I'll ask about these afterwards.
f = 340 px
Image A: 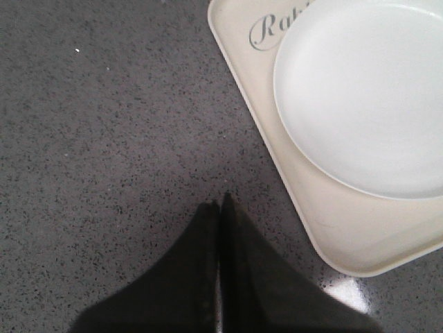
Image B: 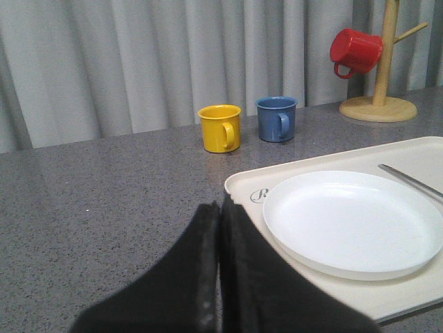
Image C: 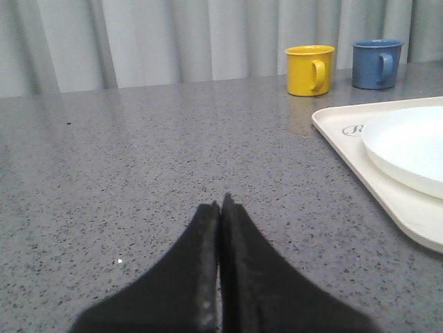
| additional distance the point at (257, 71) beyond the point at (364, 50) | 19 centimetres. |
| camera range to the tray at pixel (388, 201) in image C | 25 centimetres. |
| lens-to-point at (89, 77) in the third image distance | 71 centimetres. |
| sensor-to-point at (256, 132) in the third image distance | 42 centimetres. |
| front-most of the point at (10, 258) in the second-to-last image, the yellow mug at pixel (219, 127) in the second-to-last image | The point at (10, 258) in the second-to-last image. |
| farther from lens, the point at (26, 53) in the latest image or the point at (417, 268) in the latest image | The point at (26, 53) in the latest image. |
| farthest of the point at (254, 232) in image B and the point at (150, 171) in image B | The point at (150, 171) in image B. |
